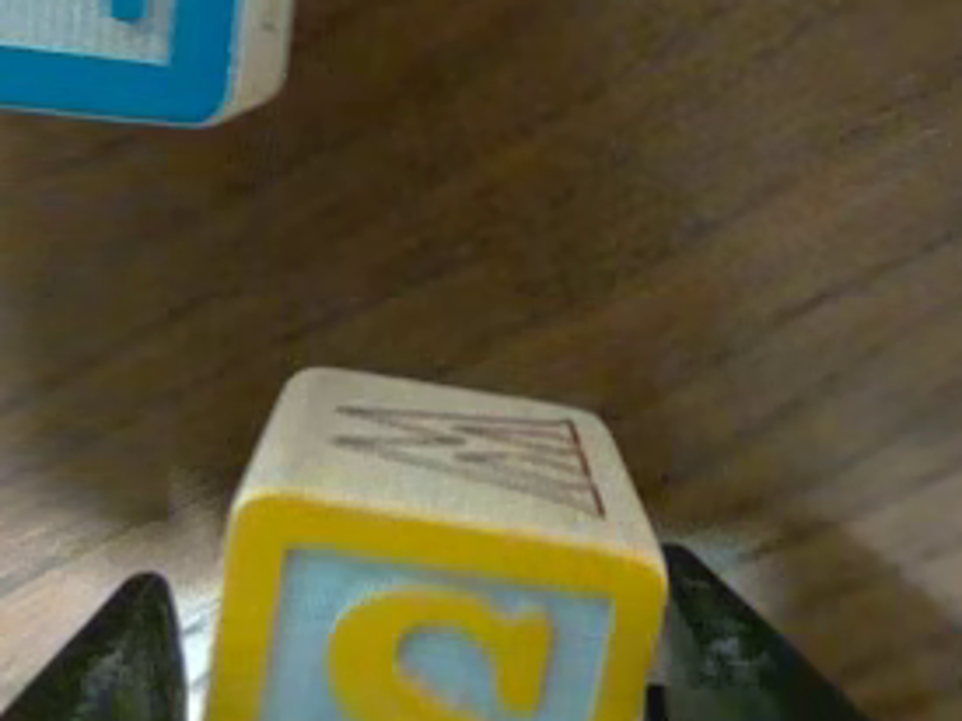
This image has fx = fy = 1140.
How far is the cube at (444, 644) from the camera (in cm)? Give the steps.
Actual size ~ 2.9 cm
Opposite edges: (221, 614), (644, 671)
Size in the image = sqrt((644 - 221)**2 + (671 - 614)**2) = 427 px
Distance = focal length * actual size / size in the image = 1140 * 2.9 / 427 = 7.7 cm
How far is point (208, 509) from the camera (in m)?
0.108
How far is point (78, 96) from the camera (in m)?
0.071
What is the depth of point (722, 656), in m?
0.075
